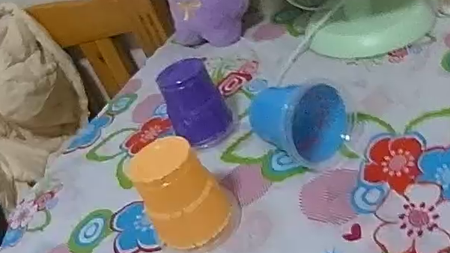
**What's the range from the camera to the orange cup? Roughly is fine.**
About 35 cm from the camera.

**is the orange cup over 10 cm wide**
No

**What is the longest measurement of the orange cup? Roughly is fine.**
It's 9 cm long.

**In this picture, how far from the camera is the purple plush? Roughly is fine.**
Its depth is about 65 cm.

